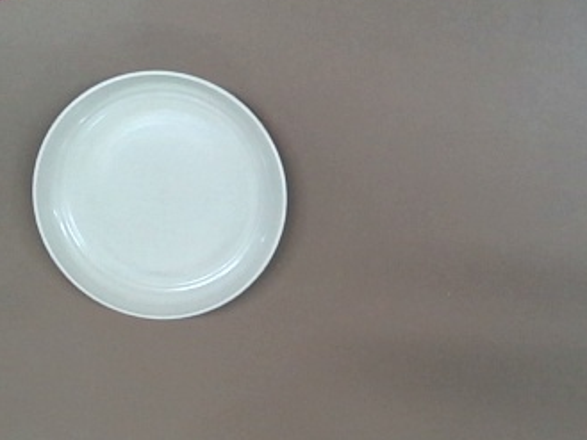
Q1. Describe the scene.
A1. A round, pale plate with a raised rim sits on the left side of a plain brownish-grey surface. The plate is empty, and nothing else is on the surface.

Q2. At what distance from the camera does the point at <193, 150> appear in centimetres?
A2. roughly 55.2 cm

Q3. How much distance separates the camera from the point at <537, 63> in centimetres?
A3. roughly 55.4 cm

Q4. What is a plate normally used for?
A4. Serving or holding food.

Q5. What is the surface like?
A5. It is a plain, smooth, brownish-grey surface.

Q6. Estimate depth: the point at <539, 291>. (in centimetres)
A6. roughly 59.2 cm

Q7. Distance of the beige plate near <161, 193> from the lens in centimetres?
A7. roughly 55.9 cm

